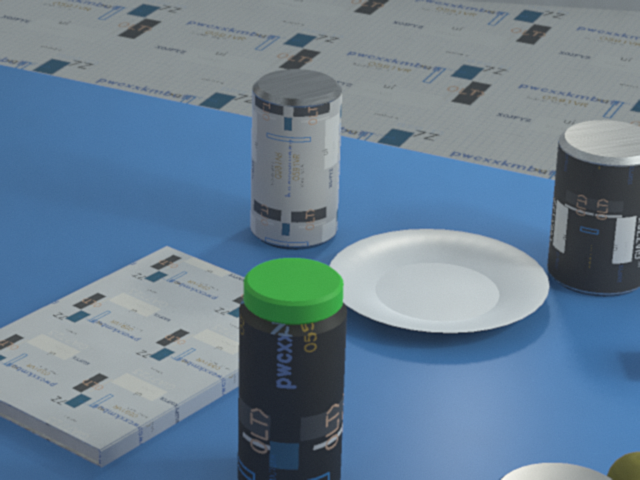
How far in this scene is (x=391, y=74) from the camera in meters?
3.61

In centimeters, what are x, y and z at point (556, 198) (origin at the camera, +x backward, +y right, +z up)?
(-138.8, 17.0, 3.0)

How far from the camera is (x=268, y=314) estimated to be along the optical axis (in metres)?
1.09

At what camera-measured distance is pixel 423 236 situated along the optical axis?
1.45m

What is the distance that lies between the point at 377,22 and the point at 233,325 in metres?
2.60

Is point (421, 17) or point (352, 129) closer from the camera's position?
point (352, 129)

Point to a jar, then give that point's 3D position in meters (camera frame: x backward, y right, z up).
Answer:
(291,371), at (-1.097, -0.016, -0.075)

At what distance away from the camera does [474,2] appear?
13.068ft

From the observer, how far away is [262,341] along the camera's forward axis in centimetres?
109.4

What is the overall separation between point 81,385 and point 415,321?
24.0 centimetres

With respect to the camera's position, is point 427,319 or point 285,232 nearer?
point 427,319

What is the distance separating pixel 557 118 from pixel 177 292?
7.114 ft

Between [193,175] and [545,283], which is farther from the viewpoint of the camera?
[193,175]

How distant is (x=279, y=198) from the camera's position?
1.43 m

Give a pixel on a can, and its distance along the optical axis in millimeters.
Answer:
(295, 158), 1411 millimeters

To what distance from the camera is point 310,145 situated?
1408 millimetres

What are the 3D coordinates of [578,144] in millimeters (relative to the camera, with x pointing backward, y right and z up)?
(-1364, 182, 67)

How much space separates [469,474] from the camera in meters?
1.18

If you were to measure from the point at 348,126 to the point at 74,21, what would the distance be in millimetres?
725
